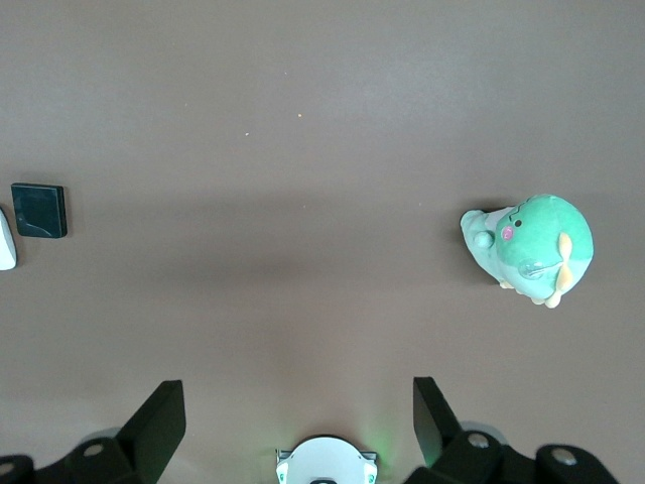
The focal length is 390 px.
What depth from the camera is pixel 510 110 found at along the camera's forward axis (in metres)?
0.552

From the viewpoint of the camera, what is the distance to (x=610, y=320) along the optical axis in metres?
0.632

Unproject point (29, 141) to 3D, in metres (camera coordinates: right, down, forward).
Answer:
(-0.453, -0.157, 0.593)

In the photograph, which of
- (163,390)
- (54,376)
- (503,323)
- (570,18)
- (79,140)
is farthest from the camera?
(54,376)

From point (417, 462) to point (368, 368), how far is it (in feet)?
0.735

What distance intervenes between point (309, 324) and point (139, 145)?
0.388 m

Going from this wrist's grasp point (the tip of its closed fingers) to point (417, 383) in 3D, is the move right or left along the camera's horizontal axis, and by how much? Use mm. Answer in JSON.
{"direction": "right", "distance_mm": 47}

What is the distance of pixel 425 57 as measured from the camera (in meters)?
0.538

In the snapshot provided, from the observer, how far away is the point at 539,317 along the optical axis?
2.088 feet

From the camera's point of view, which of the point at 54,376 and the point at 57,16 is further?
the point at 54,376

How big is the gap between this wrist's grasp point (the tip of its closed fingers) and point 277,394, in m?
0.579

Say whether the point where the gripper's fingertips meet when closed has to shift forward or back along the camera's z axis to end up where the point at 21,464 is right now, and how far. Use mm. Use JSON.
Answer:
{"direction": "back", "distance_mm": 67}

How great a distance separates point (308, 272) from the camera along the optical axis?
63.2 cm

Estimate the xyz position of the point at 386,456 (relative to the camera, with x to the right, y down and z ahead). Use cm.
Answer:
(11.5, 39.8, 72.6)

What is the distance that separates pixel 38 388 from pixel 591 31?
3.497ft

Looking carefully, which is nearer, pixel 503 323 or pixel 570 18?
pixel 570 18

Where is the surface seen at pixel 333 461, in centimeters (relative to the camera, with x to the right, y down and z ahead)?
(1.4, 38.0, 67.7)

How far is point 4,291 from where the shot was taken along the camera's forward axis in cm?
66.5

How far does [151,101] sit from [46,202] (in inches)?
9.06

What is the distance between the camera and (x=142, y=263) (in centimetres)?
64.0

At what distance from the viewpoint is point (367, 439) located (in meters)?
0.716

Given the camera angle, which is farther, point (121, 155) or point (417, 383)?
point (121, 155)

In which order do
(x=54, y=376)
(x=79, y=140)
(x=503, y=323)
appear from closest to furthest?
(x=79, y=140) → (x=503, y=323) → (x=54, y=376)

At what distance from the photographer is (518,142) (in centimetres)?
56.4

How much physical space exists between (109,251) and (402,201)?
1.576 ft

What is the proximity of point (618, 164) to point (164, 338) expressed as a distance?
2.527 feet

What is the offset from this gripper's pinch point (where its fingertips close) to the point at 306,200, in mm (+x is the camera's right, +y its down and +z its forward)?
(-17, -126, 436)
